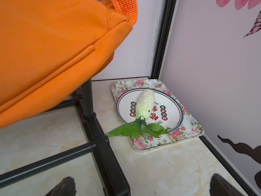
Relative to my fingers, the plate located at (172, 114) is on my right.
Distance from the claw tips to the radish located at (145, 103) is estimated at 306 mm.
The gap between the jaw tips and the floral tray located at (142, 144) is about 246 mm.
